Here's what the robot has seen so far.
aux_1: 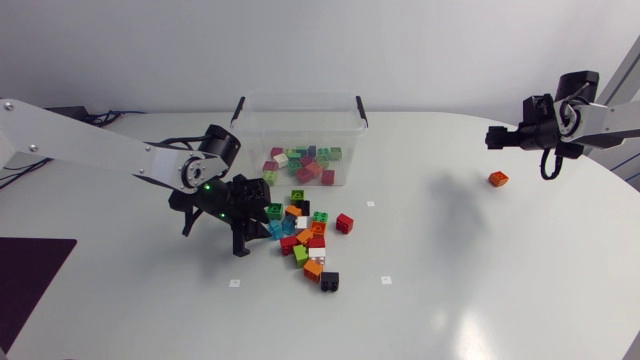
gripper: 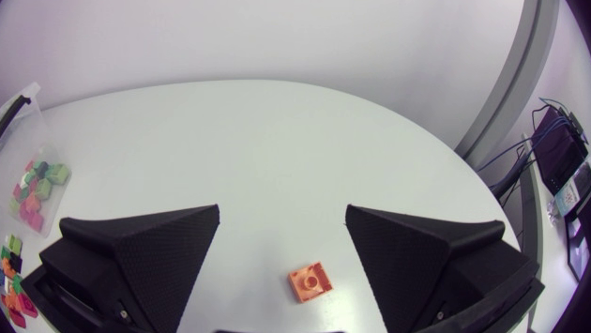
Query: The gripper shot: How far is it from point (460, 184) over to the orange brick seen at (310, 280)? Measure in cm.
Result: 29.5
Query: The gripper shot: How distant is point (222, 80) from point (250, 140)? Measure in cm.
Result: 21.8
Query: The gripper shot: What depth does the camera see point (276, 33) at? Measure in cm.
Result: 35.8
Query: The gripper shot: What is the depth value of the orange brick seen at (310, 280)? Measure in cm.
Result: 18.8
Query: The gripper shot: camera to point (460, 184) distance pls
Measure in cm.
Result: 28.6
